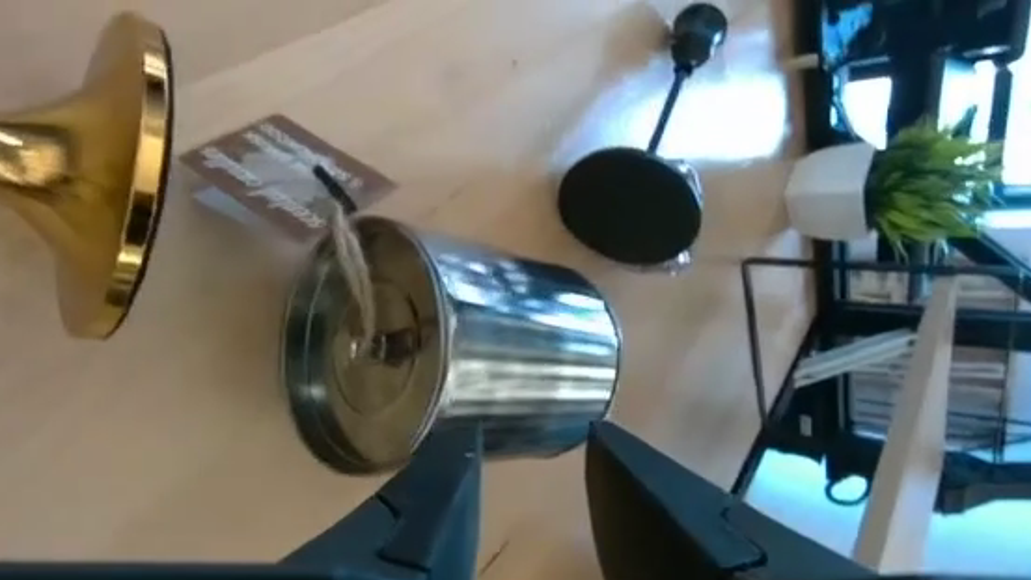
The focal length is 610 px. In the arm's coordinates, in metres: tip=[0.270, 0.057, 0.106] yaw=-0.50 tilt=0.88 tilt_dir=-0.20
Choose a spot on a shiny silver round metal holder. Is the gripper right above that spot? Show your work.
Shiny silver round metal holder: at (440, 349)
Where the gripper would land: (219, 376)
Error right in the image ~ 0.022 m
Error up in the image ~ 0.012 m
Image right, in the arm's axes = (cos(yaw), sin(yaw)) = (cos(-0.50), sin(-0.50)) = (0.878, -0.479)
Image up, in the arm's axes = (-sin(yaw), cos(yaw)) = (0.479, 0.878)
Move = error right * image right + error up * image up = 0.022 * (0.878, -0.479) + 0.012 * (0.479, 0.878) = (0.025, 0.000) m
New position = tip + move = (0.270, 0.057) + (0.025, 0.000) = (0.295, 0.057) m
Length of the move = sqrt(0.025**2 + 0.000**2) = 0.025 m
Lined up (within 0.02 m)? 0.025 >= 0.02, so no
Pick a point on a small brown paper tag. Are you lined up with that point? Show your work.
Small brown paper tag: at (271, 166)
Where the gripper would land: (219, 376)
Error right in the image ~ 0.019 m
Error up in the image ~ 0.065 m
Image right, in the arm's axes = (cos(yaw), sin(yaw)) = (cos(-0.50), sin(-0.50)) = (0.878, -0.479)
Image up, in the arm's axes = (-sin(yaw), cos(yaw)) = (0.479, 0.878)
Move = error right * image right + error up * image up = 0.019 * (0.878, -0.479) + 0.065 * (0.479, 0.878) = (0.048, 0.048) m
New position = tip + move = (0.270, 0.057) + (0.048, 0.048) = (0.318, 0.105) m
Length of the move = sqrt(0.048**2 + 0.048**2) = 0.068 m
Lined up (within 0.02 m)? 0.068 >= 0.02, so no
